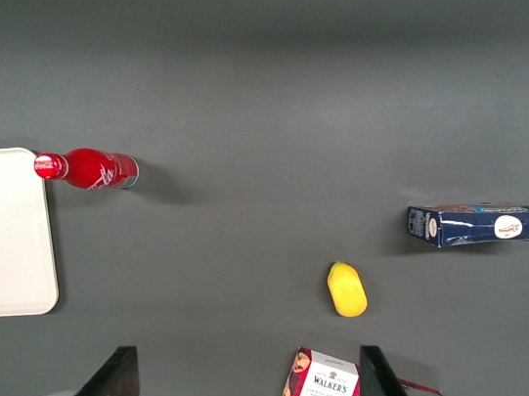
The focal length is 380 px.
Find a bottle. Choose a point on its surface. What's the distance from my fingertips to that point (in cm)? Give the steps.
Where the fingertips would meet: pixel (244, 353), depth ~ 15.5 cm
Bottle: pixel (88, 169), depth ~ 42.8 cm
Ahead = object depth - fingertip depth = 42.8 - 15.5 = 27.3 cm
Right of the fingertips ~ -19.6 cm
Down from the fingertips ~ -11.5 cm
Straight-line distance = sqrt(ahead**2 + right**2 + down**2) = sqrt(27.3**2 + (-19.6)**2 + (-11.5)**2) = 35.5 cm
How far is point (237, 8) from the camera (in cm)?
54.2
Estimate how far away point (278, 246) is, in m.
0.575
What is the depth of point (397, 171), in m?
0.557
